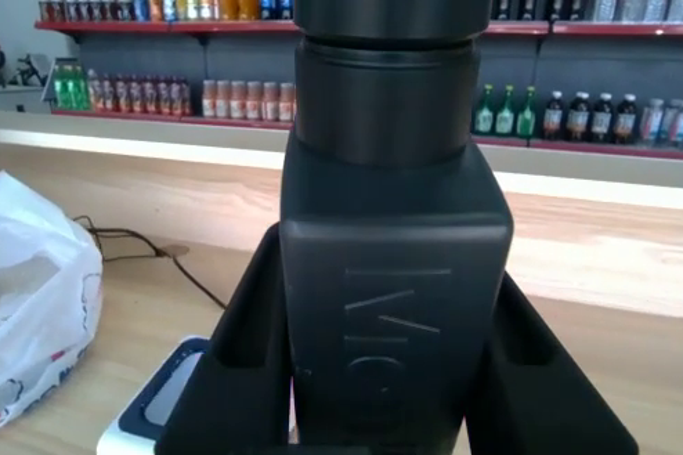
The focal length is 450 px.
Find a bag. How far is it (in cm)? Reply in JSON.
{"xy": [8, 271], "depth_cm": 52.4}
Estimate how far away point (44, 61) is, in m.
3.281
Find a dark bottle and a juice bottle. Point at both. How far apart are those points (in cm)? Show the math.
Dark bottle: at (579, 109), depth ≈ 159.8 cm
Juice bottle: at (625, 118), depth ≈ 152.7 cm
Gap across the image ≈ 12.8 cm
Depth gap = 159.8 - 152.7 = 7.1 cm
Total distance = √(gap across the image² + depth gap²) = √(12.8² + 7.1²) = 14.6 cm
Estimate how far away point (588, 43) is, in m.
1.584
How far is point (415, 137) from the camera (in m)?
0.071
